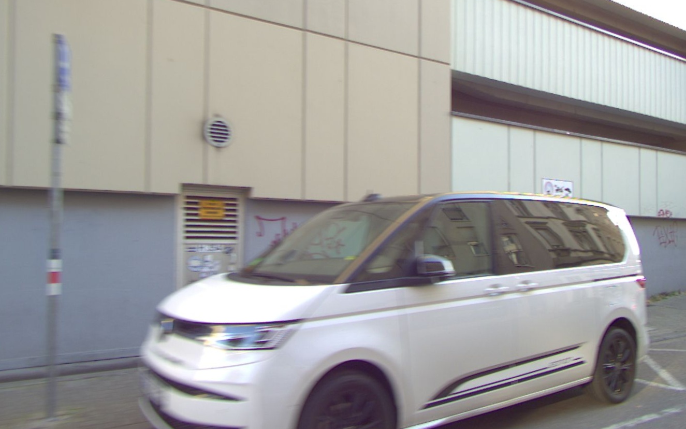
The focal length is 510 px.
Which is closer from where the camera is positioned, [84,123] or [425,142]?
[84,123]

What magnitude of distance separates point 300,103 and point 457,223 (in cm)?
388

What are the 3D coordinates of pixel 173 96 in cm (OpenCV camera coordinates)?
(-218, -146, 649)

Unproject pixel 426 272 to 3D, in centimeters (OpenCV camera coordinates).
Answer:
(58, 39, 358)

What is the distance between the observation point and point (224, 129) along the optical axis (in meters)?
6.80

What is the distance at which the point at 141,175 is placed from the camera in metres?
6.26

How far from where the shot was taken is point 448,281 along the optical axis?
3708 mm

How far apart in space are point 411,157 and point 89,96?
4927 millimetres

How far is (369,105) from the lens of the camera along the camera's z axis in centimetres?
814

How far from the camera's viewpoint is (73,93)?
19.1 feet

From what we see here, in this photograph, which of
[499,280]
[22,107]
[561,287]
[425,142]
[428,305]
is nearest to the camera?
[428,305]

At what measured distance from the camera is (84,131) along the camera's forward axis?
592 cm

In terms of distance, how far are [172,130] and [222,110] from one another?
74cm

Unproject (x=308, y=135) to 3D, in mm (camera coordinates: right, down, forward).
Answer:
(-512, -1118, 7541)

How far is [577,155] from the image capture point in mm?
11146

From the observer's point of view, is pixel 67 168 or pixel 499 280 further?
pixel 67 168

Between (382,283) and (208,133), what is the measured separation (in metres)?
4.20

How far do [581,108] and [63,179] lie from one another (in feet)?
38.6

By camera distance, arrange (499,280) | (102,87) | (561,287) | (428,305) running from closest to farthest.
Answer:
(428,305) < (499,280) < (561,287) < (102,87)

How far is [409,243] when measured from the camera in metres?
3.57

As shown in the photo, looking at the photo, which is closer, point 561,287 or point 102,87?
point 561,287

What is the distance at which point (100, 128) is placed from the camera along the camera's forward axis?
19.7 ft

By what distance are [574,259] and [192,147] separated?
463 centimetres
